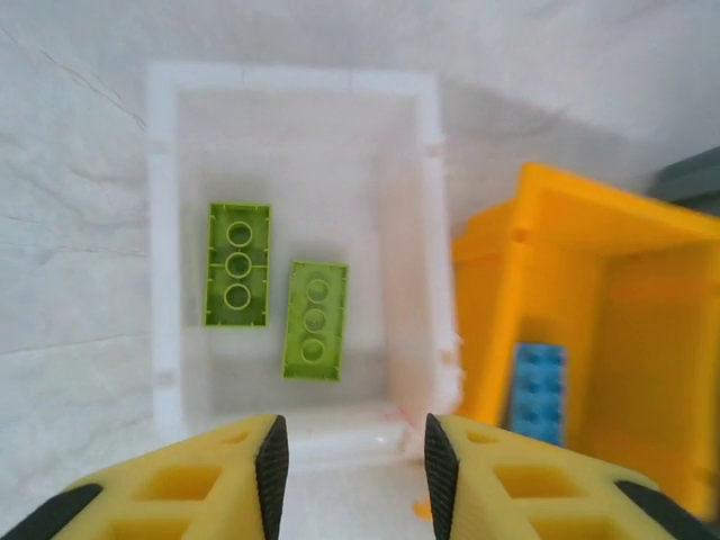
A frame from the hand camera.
Q1. Because of the lime green plastic brick near <239, 230>, which side of the frame is the risky lane, left or right?
A1. left

Q2. Which of the white container near <339, 149> or the lime green plastic brick near <239, 230> would a compact lightbox less easily hold for photographing?
A2. the white container

Q3. To photograph it on a seamless paper sweep, which of the lime green plastic brick near <239, 230> or the white container near <339, 149> would need the longer sheet?
A3. the white container

Q4. Would tapping the orange container near <603, 272> from the right move it closer to the middle of the image?
A4. yes

